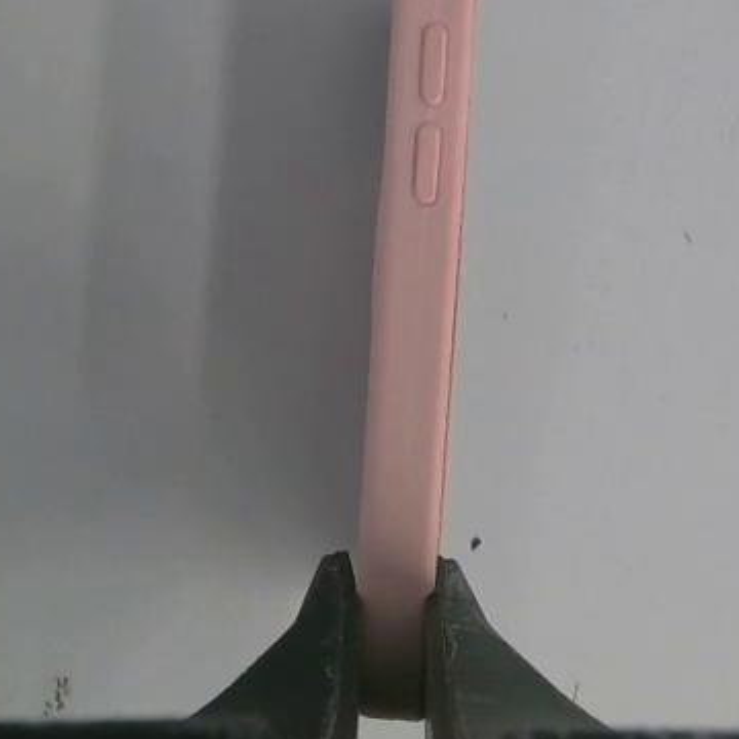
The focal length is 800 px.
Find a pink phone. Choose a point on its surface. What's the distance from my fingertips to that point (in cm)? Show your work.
Where the fingertips would meet: at (399, 557), depth ~ 14.9 cm
Pink phone: at (432, 60), depth ~ 11.6 cm
Forward = object depth - fingertip depth = 11.6 - 14.9 = -3.3 cm
Right of the fingertips ~ 0.5 cm
Down from the fingertips ~ -7.6 cm
Distance = sqrt(forward**2 + right**2 + down**2) = sqrt((-3.3)**2 + 0.5**2 + (-7.6)**2) = 8.3 cm
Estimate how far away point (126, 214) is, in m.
0.154
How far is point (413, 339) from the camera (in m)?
0.117
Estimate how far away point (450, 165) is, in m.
0.116
